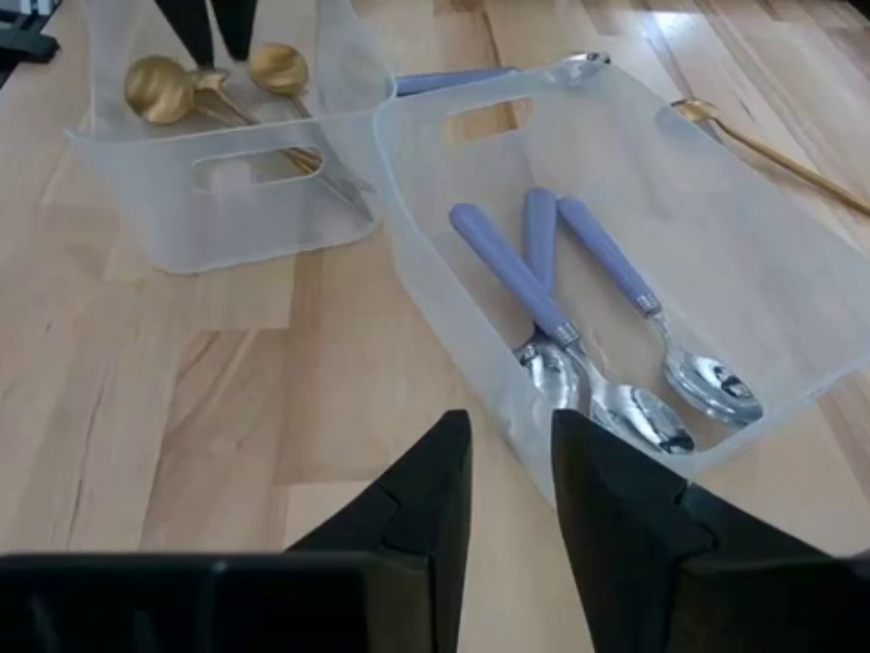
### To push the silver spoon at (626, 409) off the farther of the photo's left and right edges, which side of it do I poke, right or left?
Right.

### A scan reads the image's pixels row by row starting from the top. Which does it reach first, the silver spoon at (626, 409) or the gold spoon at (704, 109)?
The gold spoon.

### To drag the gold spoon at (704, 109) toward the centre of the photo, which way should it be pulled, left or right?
Left.

